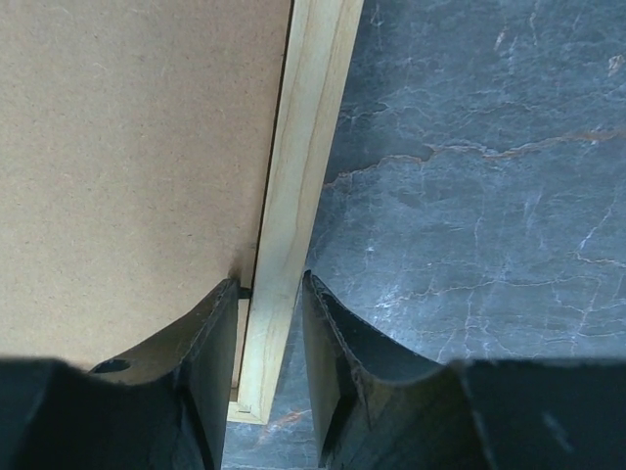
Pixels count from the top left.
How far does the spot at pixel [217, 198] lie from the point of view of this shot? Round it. about 13 cm
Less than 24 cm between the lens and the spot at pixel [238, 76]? yes
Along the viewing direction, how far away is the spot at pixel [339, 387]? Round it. about 9 cm
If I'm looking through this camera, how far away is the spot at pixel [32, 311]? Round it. about 15 cm
